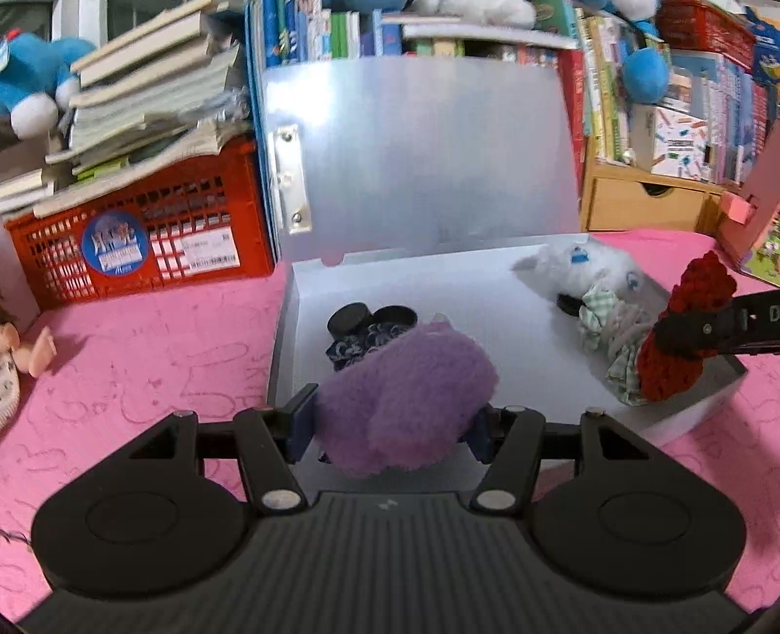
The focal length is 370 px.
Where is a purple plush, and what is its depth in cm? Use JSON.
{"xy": [399, 408], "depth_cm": 11.7}
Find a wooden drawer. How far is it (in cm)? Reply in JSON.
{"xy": [621, 206], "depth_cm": 38.4}
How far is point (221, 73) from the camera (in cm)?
24.9
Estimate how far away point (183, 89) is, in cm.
24.7
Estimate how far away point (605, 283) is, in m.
0.23
